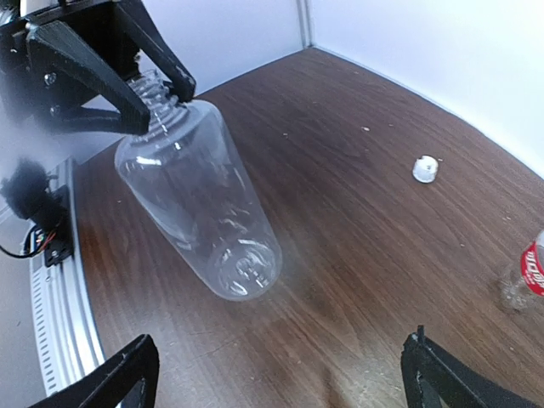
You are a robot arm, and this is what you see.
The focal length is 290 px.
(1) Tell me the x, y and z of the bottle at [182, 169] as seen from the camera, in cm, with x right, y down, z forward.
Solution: (-4.6, -1.6, 13.6)
